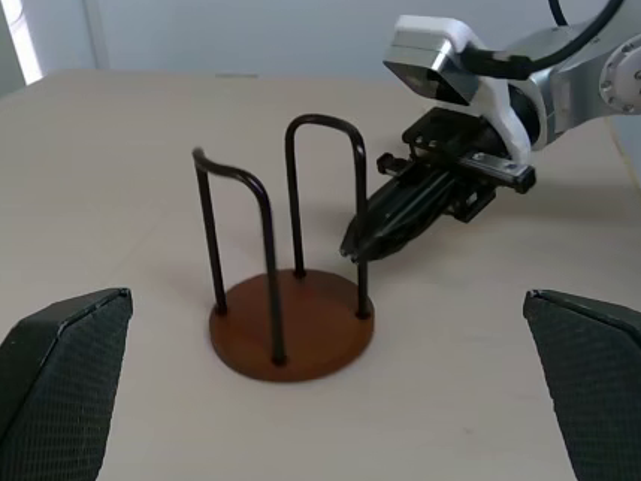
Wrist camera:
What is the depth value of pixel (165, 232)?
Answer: It's about 46.0 centimetres away.
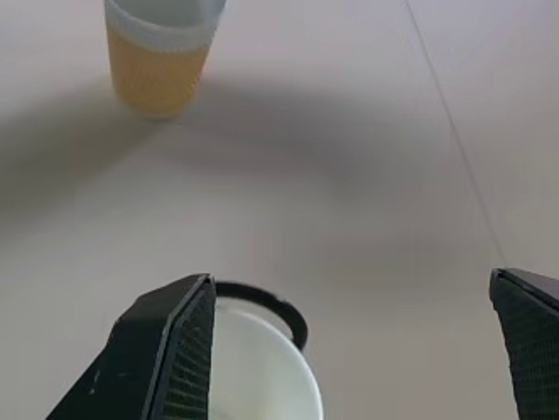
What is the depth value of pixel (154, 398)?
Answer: It's about 6.9 centimetres away.
